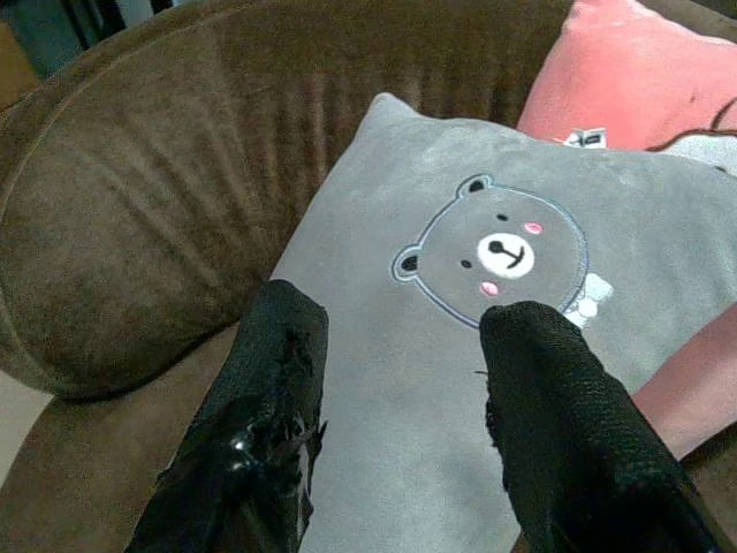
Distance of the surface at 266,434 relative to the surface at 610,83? 14.0 inches
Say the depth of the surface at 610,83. 12.8 inches
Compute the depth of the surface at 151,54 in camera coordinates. 19.1 inches
